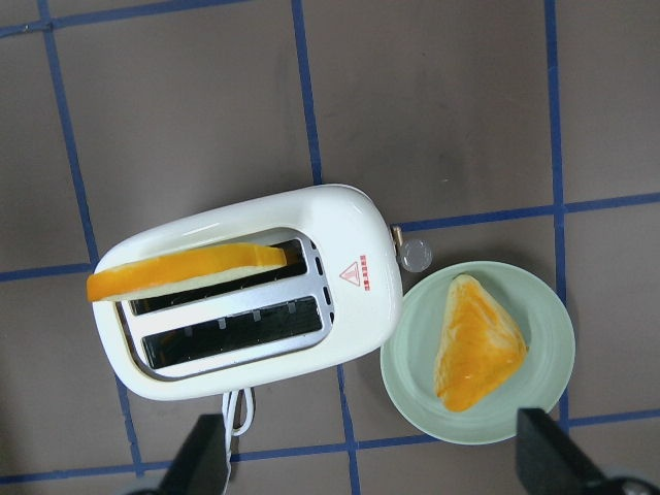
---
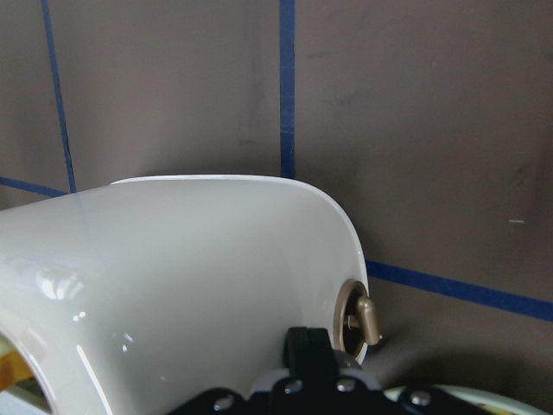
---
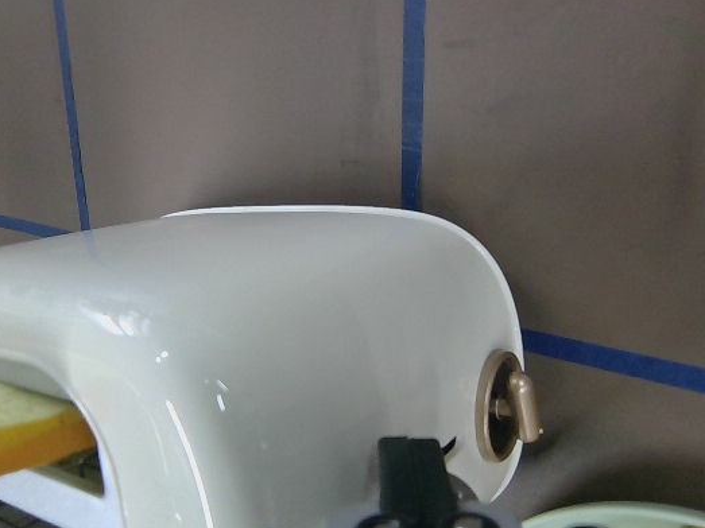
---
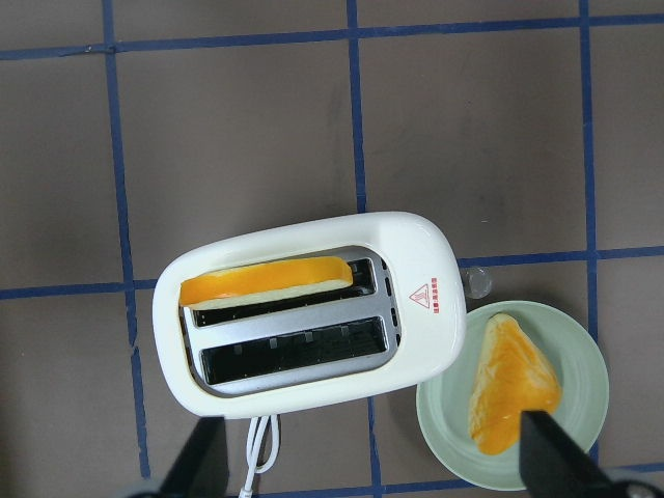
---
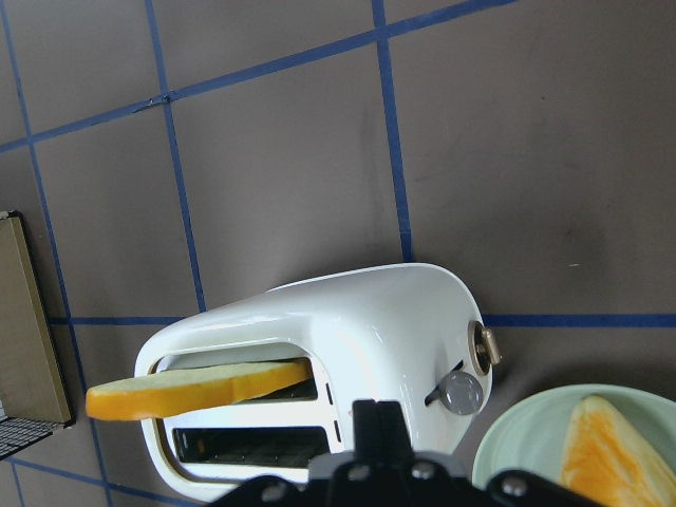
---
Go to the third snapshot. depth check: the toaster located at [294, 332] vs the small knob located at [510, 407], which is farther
The small knob
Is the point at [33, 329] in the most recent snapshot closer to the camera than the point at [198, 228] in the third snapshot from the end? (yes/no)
No
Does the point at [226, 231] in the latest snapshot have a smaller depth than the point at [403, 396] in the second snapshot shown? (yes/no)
No
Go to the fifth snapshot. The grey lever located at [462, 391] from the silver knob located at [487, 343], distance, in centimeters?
9.1 cm
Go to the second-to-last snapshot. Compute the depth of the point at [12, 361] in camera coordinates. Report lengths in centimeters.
50.1 cm
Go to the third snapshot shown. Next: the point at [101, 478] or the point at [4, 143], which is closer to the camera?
The point at [101, 478]
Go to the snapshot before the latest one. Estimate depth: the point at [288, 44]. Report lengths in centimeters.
48.4 cm
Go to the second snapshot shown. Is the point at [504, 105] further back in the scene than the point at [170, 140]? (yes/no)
No
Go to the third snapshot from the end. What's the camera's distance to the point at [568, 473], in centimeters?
26.7 cm
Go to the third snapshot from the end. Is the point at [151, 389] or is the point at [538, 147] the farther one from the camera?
The point at [538, 147]
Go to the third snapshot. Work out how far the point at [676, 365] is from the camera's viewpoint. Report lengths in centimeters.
23.2 cm
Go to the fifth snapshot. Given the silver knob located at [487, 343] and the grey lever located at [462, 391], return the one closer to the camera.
The grey lever
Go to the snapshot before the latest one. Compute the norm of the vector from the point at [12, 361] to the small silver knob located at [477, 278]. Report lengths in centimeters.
47.4 cm
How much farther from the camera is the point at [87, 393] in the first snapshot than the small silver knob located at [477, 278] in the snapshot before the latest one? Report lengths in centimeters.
17.1 cm
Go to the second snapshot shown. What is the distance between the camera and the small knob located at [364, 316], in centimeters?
19.2 cm
